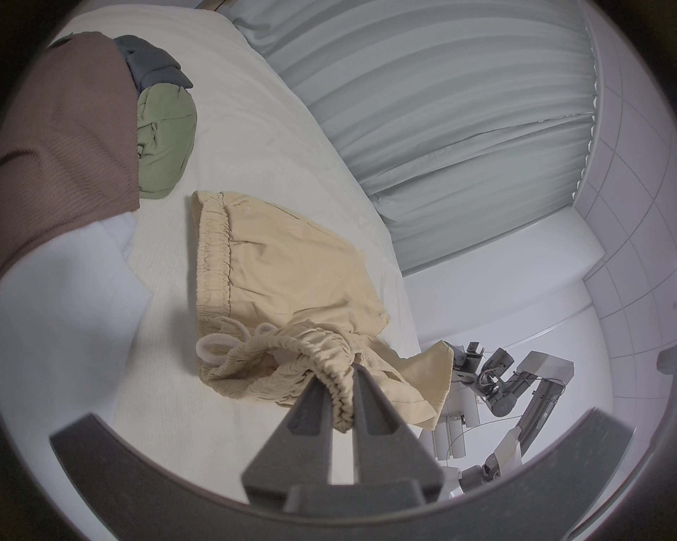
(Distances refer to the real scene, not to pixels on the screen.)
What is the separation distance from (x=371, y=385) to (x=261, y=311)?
135mm

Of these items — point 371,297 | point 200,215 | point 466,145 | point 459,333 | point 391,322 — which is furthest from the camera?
point 459,333

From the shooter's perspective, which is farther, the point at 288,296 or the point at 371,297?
the point at 371,297

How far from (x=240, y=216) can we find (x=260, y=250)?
43mm

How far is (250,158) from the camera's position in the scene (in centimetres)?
25.0

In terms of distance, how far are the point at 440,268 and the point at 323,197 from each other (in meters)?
2.053

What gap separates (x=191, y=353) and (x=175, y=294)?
1.93 inches

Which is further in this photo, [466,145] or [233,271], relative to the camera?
[466,145]

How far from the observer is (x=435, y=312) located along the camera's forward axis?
199.3cm

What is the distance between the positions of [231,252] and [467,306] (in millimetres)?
2340

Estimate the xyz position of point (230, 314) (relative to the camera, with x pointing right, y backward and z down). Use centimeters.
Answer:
(-9.5, -14.4, 3.8)

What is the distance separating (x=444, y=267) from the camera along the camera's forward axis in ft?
6.707

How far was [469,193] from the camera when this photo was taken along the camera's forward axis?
4.189 feet

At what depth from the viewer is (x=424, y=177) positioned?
3.944ft

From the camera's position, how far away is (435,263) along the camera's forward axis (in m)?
2.102

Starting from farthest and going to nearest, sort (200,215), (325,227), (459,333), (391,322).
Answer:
(459,333)
(391,322)
(325,227)
(200,215)

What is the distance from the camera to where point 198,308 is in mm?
122

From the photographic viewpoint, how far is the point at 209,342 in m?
0.104

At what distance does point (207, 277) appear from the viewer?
13.4cm

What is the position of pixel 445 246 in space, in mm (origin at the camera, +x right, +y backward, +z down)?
(1206, -1881, -282)

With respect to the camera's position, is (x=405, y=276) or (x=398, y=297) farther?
(x=405, y=276)

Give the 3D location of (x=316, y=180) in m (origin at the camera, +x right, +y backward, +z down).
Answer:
(-0.061, -0.478, -0.252)

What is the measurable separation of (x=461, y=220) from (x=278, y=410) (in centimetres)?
201.1
